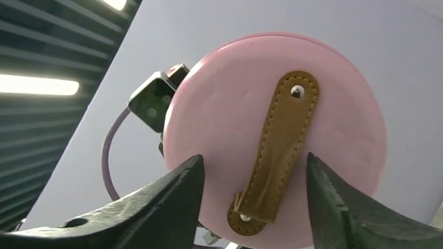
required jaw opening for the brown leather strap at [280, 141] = 1.9cm
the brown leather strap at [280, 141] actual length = 8.6cm
